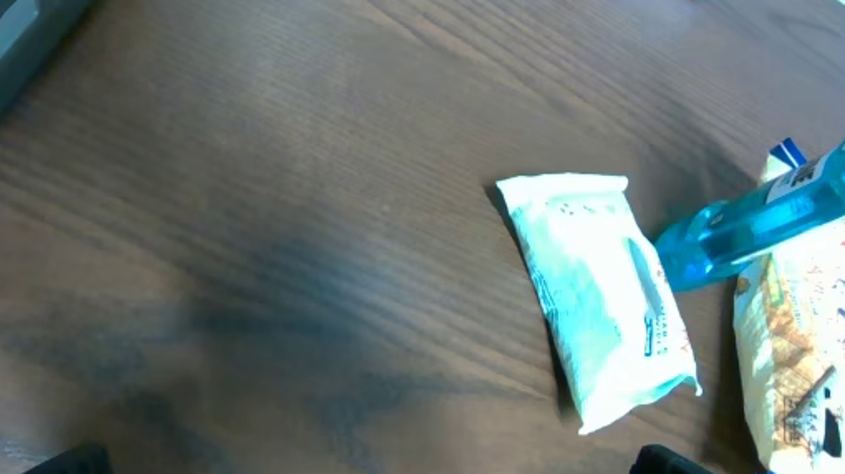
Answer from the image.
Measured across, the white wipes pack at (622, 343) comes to 56 millimetres.
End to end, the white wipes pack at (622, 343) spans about 115 millimetres.
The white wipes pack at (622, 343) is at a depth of 228 millimetres.
